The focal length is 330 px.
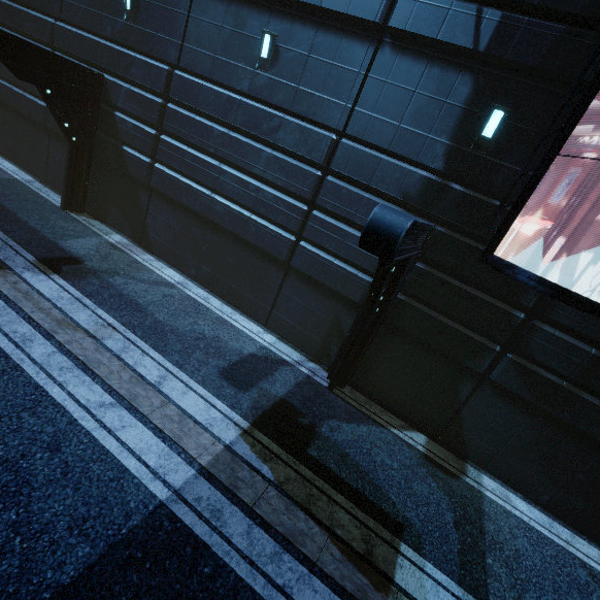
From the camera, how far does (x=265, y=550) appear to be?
4.76 meters

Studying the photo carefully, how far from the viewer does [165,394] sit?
6717 mm

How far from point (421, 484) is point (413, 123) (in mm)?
8241

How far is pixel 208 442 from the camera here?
6.01m

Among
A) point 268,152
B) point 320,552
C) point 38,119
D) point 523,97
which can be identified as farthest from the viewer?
point 38,119

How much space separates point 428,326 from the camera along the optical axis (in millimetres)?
8192

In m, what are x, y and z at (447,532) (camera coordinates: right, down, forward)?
(2.89, 4.53, 6.23)

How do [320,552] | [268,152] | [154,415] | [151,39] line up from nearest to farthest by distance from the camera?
[320,552], [154,415], [268,152], [151,39]

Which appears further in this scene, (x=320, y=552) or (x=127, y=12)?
(x=127, y=12)

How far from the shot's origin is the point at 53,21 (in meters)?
12.4

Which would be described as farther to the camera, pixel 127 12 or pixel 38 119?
pixel 38 119

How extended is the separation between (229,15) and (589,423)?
1366 centimetres

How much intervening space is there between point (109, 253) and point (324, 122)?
801 centimetres

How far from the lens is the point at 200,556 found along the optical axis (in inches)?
173

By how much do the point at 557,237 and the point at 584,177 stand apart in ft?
4.07

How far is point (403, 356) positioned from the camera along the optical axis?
882 centimetres

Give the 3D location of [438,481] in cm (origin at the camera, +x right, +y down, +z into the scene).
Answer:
(319, 418, 738)

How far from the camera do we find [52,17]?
12881 millimetres

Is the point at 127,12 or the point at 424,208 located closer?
the point at 424,208

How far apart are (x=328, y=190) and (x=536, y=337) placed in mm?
6069

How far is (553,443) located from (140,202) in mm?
14416

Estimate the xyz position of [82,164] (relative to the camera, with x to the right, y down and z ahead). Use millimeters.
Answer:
(-7971, -4973, 12497)

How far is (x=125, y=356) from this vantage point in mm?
7240
